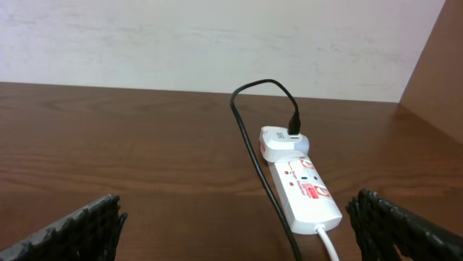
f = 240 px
the depth at the socket near (305, 190)? Give it in cm. Round it. Leave out the unit.

30

Which way is the socket near (305, 190) from the fingertips, left or right, and how far? Give it in cm. Round it.

right 10

